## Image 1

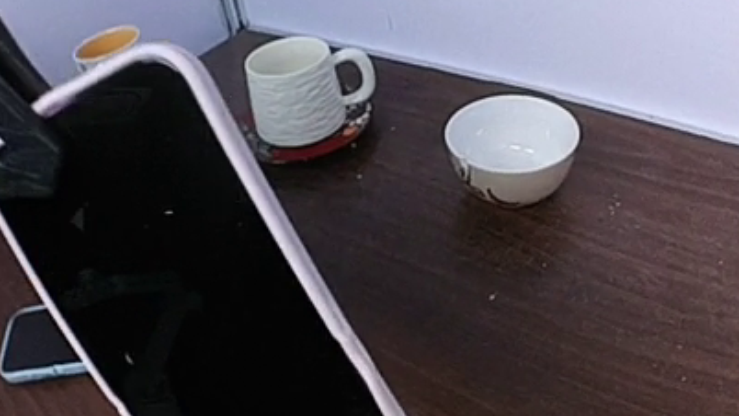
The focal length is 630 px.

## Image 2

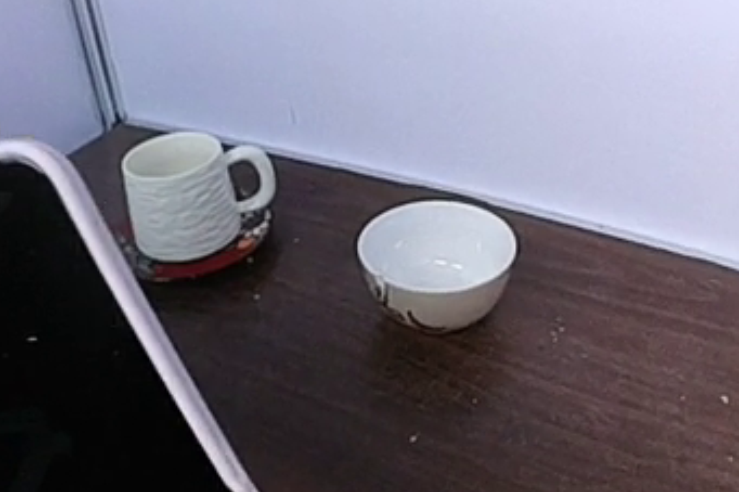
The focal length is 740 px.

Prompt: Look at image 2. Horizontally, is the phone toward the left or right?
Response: left

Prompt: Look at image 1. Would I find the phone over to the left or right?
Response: left

